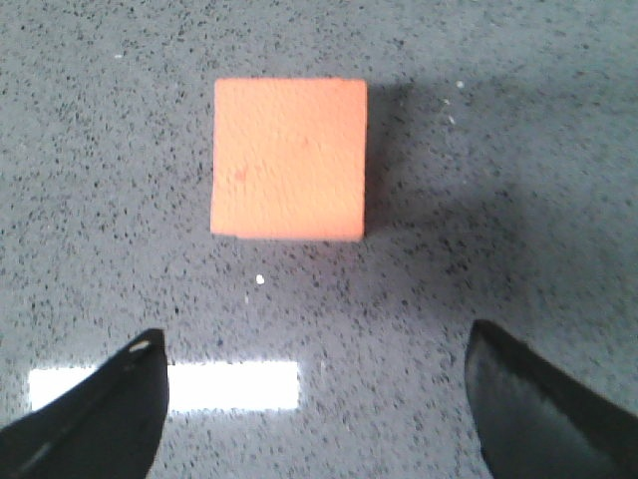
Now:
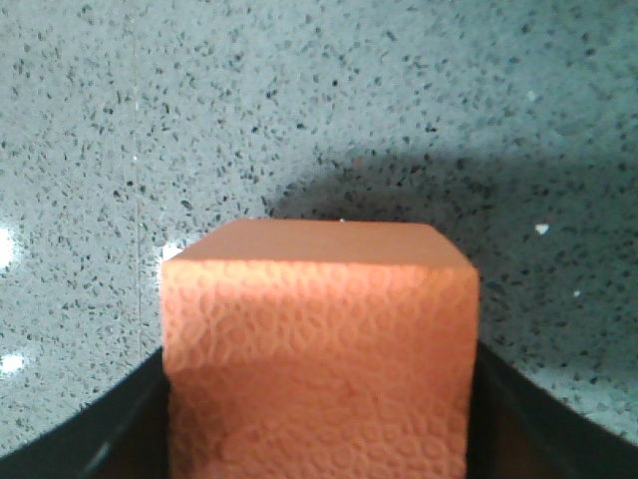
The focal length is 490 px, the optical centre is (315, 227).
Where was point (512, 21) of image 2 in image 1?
out of view
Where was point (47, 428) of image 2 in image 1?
out of view
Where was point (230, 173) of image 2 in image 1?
out of view
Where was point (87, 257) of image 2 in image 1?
out of view
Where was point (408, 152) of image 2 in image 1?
out of view
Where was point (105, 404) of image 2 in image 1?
on the gripper
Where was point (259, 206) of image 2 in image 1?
out of view
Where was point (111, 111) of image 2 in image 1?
out of view
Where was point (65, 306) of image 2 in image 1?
out of view
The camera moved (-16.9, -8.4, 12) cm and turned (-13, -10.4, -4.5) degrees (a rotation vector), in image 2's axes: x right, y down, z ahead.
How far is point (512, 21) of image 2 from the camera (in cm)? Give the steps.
Match in image 1: out of view, so can't triangulate
Depth by eye ≈ 14.3 cm
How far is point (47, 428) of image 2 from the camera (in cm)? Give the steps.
Match in image 1: out of view, so can't triangulate
Depth by eye ≈ 19.9 cm
